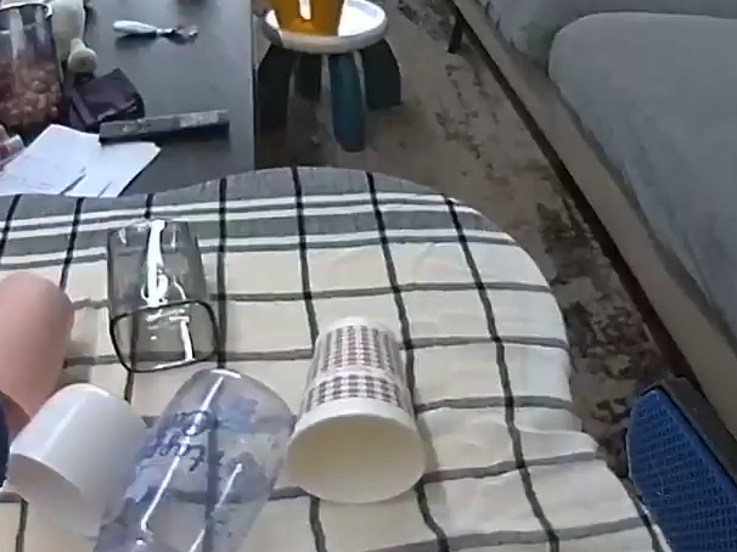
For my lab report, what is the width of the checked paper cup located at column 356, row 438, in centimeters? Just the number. 6
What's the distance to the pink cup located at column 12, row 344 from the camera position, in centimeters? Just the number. 41
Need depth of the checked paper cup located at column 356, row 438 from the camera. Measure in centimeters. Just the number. 36
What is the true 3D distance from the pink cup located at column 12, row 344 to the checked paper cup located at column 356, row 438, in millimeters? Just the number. 205
